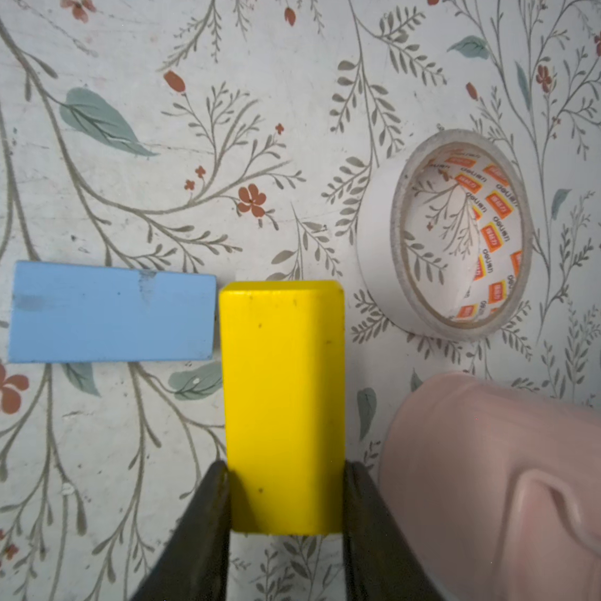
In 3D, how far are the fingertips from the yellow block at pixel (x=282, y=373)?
3 cm
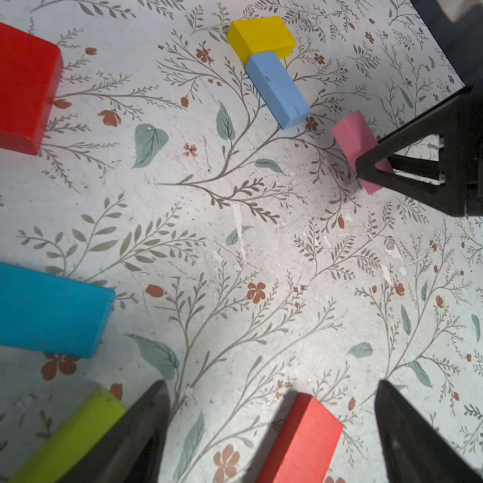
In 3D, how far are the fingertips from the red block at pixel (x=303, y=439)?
8 cm
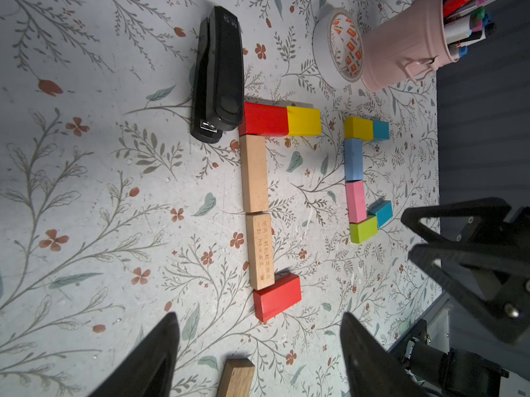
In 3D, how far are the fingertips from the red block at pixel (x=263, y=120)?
19 cm
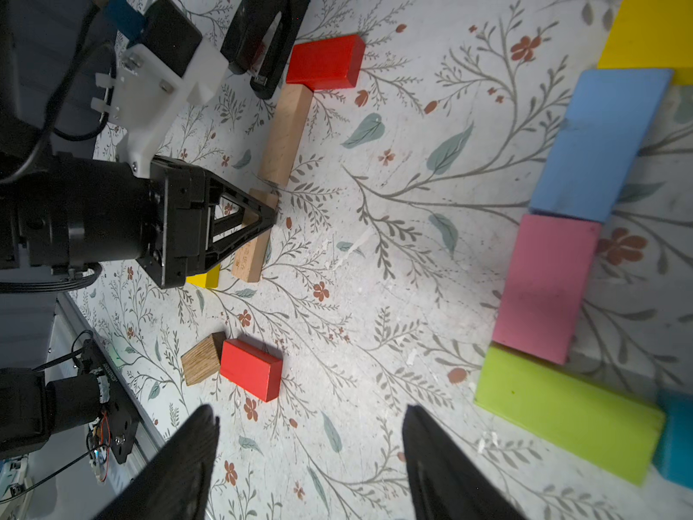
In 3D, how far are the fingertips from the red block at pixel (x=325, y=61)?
22 cm
